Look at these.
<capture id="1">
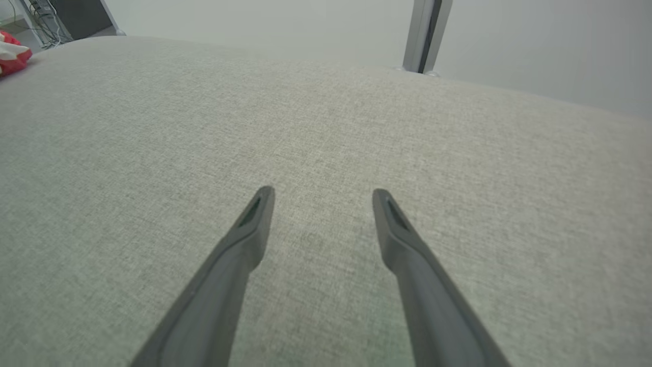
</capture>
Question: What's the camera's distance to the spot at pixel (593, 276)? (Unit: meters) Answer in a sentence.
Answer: From the lens, the spot at pixel (593, 276) is about 0.108 m away.

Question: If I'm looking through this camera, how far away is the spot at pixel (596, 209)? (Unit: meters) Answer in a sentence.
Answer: The camera depth at the spot at pixel (596, 209) is 0.134 m.

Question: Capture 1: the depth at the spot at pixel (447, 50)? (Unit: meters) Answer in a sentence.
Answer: The estimated depth of the spot at pixel (447, 50) from the camera is 0.485 m.

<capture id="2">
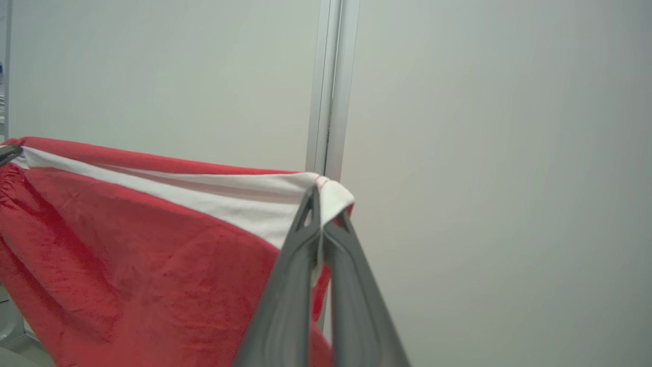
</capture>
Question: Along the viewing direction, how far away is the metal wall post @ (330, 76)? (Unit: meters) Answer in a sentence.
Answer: The z-distance from the camera to the metal wall post @ (330, 76) is 0.461 m.

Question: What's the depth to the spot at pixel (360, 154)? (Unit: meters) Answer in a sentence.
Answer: The camera is separated from the spot at pixel (360, 154) by 0.457 m.

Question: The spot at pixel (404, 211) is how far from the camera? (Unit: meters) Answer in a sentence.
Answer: Measured from the camera, the spot at pixel (404, 211) is 0.445 m away.

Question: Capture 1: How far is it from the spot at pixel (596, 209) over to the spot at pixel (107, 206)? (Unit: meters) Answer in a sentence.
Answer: The spot at pixel (596, 209) and the spot at pixel (107, 206) are 0.281 m apart.

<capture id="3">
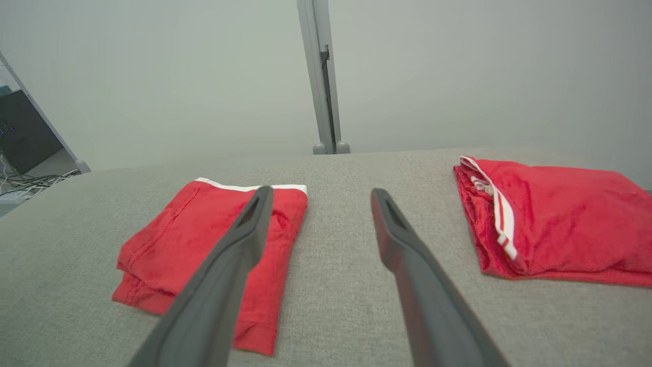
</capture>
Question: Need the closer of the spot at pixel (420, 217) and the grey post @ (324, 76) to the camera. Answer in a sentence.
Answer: Of the spot at pixel (420, 217) and the grey post @ (324, 76), the shallower in depth is the spot at pixel (420, 217).

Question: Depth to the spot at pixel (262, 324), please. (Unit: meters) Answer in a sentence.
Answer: The range from the camera to the spot at pixel (262, 324) is 0.193 m.

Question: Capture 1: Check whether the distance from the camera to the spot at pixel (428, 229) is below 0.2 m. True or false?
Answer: True.

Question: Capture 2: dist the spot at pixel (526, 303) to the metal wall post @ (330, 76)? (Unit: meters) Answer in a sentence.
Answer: The straight-line distance between the spot at pixel (526, 303) and the metal wall post @ (330, 76) is 0.526 m.

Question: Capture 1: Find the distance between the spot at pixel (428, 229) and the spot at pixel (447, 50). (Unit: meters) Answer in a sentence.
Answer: Measured in 3D, the distance from the spot at pixel (428, 229) to the spot at pixel (447, 50) is 0.491 m.

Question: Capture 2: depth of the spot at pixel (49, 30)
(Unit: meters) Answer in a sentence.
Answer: The spot at pixel (49, 30) lies at roughly 0.575 m from the camera.

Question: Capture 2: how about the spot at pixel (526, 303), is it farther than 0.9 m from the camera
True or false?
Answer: False.

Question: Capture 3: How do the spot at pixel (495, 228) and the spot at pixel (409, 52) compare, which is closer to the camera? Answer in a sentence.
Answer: In the depth comparison of the spot at pixel (495, 228) and the spot at pixel (409, 52), the closer one is the spot at pixel (495, 228).

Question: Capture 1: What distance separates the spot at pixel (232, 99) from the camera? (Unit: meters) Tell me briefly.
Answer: The depth of the spot at pixel (232, 99) is 0.220 m.

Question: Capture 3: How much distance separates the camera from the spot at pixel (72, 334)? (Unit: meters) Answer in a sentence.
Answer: The spot at pixel (72, 334) has a depth from the camera of 0.227 m.

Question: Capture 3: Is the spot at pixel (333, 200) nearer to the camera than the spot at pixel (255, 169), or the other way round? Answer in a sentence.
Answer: Out of the spot at pixel (255, 169) and the spot at pixel (333, 200), closest to the camera is the spot at pixel (333, 200).

